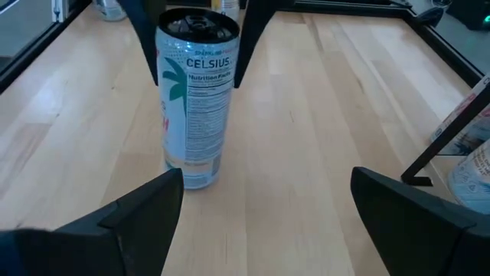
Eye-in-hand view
the tall white canned beverage at pixel 194,107 less than 20 centimeters from the end effector fingertips
(yes/no) Answer: Yes
